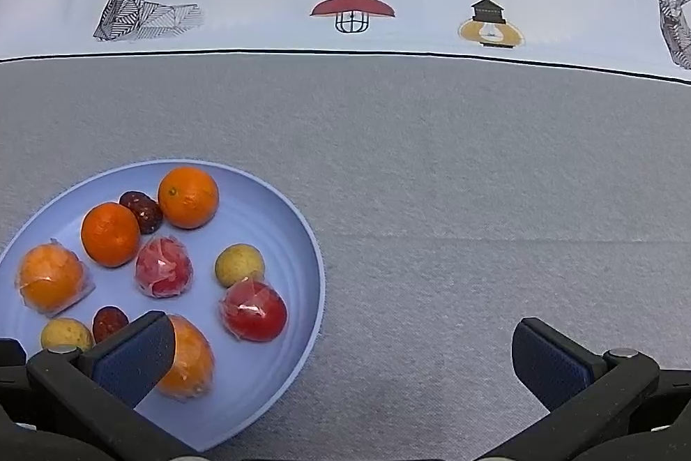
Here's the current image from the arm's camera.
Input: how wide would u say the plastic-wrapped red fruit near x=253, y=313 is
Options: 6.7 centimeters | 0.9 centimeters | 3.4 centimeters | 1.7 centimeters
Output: 3.4 centimeters
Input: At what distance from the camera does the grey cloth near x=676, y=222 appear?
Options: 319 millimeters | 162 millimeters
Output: 319 millimeters
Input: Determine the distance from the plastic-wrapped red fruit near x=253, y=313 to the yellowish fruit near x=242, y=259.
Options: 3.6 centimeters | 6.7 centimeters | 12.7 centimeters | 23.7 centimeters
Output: 3.6 centimeters
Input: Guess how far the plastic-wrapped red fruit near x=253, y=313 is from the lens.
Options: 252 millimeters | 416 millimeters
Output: 252 millimeters
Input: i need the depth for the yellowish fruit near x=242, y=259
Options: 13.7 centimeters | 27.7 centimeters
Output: 27.7 centimeters
